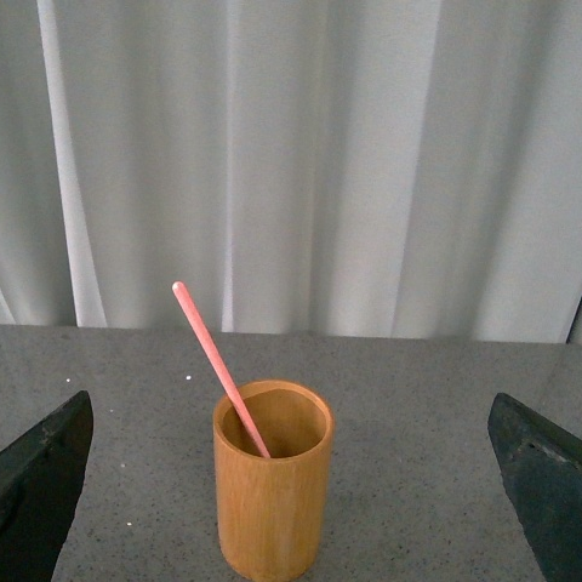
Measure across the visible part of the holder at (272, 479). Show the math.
Physical size ≈ 7.4 cm
Edges: (216, 480), (326, 480)
Size in pixels = 326 − 216 = 110 px
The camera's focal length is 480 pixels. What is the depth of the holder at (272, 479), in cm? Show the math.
Distance from the camera = focal length × physical size / size in pixels = 480 × 7.4 / 110 = 32.3 cm
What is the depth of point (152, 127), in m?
0.536
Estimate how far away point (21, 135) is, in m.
0.561
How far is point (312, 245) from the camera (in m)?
0.613
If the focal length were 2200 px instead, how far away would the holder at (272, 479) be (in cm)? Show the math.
Distance from the camera = focal length × physical size / size in pixels = 2200 × 7.4 / 110 = 148.0 cm
